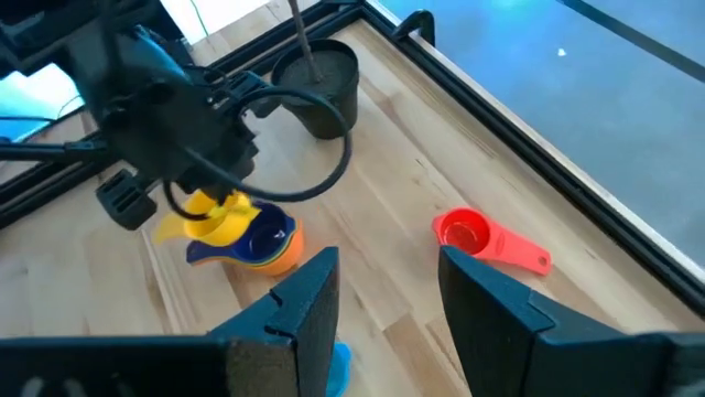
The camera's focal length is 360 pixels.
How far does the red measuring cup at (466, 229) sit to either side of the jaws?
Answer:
right 11.6 cm
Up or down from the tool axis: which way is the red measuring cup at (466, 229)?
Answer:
down
